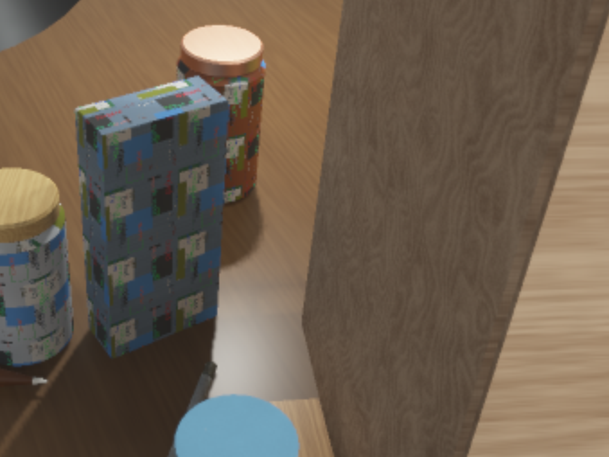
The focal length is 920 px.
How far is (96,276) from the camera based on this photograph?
630 millimetres

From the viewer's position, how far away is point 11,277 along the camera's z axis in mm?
588

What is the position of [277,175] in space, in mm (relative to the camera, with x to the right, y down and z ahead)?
(-26, -49, 862)

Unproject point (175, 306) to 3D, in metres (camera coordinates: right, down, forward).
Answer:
(-0.094, 0.057, 0.669)

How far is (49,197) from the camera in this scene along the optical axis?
59.3 centimetres

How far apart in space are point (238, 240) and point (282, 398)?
178 millimetres

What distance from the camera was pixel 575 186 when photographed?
11.79 inches

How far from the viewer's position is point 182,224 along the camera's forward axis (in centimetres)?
62.6

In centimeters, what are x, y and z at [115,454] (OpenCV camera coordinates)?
(-12.3, 14.6, 59.4)

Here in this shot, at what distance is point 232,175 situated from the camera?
79.6 centimetres

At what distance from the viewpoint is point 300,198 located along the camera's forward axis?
83.7cm

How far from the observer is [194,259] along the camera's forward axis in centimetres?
65.4

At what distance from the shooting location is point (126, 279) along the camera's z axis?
0.62 metres
